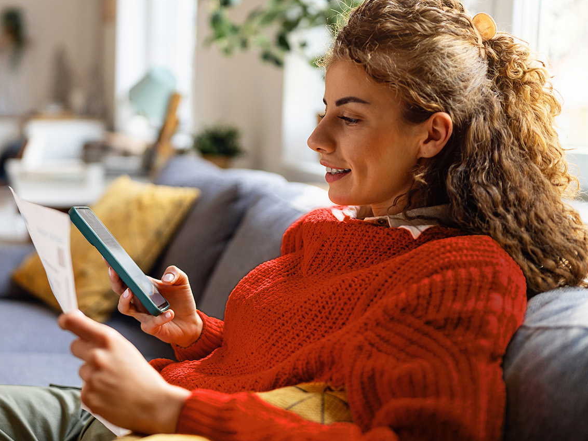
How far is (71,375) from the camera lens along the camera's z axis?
1.56 m

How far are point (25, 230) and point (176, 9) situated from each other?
2.18m

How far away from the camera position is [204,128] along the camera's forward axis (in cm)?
307

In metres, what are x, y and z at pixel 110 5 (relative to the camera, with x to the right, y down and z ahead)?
(-1.66, -1.94, 6.06)

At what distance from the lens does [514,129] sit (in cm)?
91

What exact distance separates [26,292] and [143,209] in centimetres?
54

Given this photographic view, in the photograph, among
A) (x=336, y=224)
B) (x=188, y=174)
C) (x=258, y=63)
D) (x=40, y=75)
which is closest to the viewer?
(x=336, y=224)

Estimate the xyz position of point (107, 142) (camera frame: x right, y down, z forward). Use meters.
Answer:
(-1.40, -0.59, 5.05)

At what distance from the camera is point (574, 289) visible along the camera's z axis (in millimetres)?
835

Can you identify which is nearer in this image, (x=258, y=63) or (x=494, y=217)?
(x=494, y=217)

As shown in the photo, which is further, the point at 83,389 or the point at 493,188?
the point at 493,188

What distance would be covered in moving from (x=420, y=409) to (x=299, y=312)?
10.3 inches

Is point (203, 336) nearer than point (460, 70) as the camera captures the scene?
No

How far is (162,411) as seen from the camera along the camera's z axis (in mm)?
703

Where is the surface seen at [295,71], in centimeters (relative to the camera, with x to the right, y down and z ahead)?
(0, -56, 252)

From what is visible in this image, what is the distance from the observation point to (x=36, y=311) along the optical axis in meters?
2.08

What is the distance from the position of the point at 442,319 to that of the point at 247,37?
1744 millimetres

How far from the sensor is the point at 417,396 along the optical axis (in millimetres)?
674

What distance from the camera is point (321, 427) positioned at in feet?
2.25

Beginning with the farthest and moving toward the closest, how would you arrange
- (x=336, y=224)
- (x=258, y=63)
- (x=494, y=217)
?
(x=258, y=63) → (x=336, y=224) → (x=494, y=217)

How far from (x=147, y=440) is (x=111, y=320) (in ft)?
4.62

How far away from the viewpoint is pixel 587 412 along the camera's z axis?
63cm

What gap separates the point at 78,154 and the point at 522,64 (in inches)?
211
